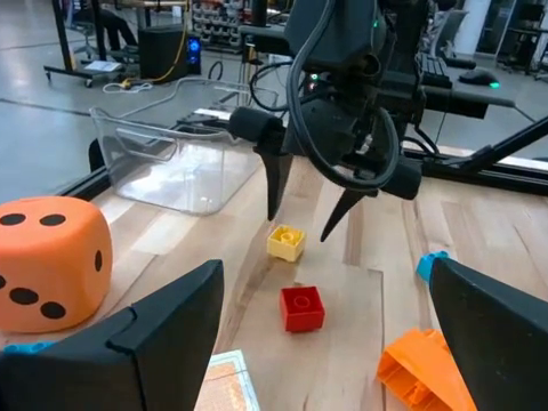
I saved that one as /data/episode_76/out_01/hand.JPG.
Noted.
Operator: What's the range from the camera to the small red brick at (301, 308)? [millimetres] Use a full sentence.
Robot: The photo places the small red brick at (301, 308) at a depth of 304 mm.
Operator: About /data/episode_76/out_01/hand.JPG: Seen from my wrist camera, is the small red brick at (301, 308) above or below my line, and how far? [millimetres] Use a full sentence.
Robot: According to the wrist camera, the small red brick at (301, 308) sits relative to the claw's center line at 126 mm down.
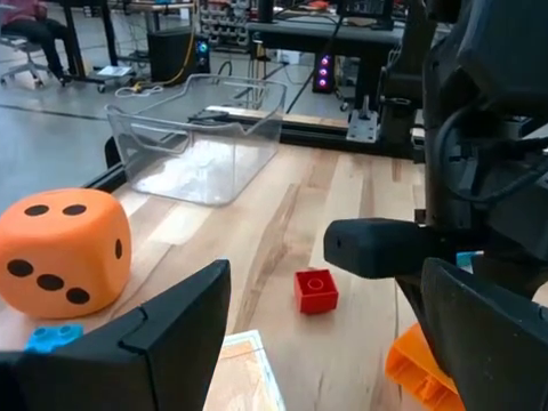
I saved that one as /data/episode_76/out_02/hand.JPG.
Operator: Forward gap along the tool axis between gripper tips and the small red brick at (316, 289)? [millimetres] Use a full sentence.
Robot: Projected onto the approach axis, the distance from the fingertips to the small red brick at (316, 289) comes to 173 mm.
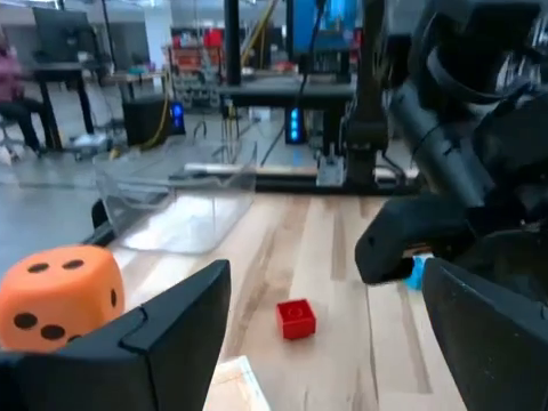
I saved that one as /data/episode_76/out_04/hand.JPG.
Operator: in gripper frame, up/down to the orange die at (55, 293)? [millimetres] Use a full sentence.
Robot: In the wrist view, the vertical jog that puts the tool tip in line with the orange die at (55, 293) is 109 mm down.
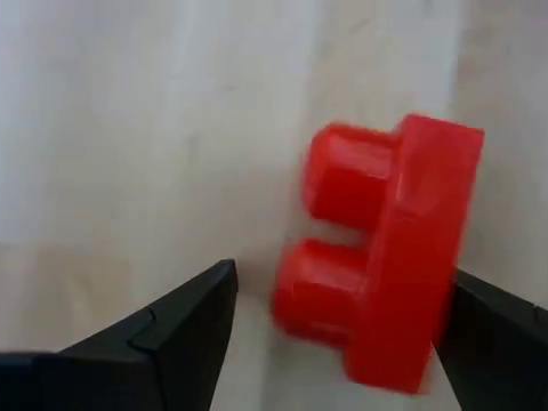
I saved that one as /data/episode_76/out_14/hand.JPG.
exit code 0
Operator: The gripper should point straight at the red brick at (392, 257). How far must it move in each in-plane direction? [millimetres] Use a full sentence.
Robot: Before approaching the red brick at (392, 257), the arm must first move 10 mm right and 20 mm up.
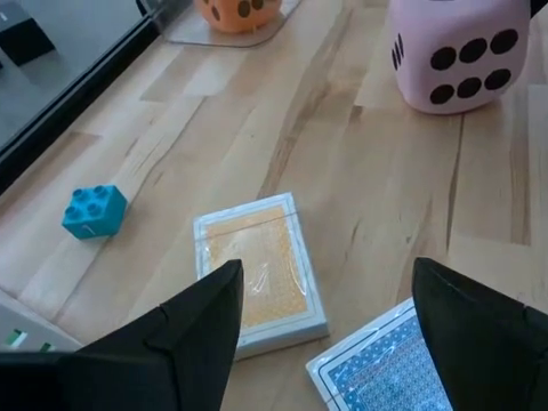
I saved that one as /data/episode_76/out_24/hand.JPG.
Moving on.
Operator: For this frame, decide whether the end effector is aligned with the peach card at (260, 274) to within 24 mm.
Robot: No.
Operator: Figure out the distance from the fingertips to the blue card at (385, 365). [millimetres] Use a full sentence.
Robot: The blue card at (385, 365) lies roughly 83 mm from the fingertips.
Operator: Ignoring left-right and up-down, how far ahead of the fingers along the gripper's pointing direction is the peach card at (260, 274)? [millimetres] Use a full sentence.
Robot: The forward distance from the fingertips along the gripper's axis to the peach card at (260, 274) is 84 mm.
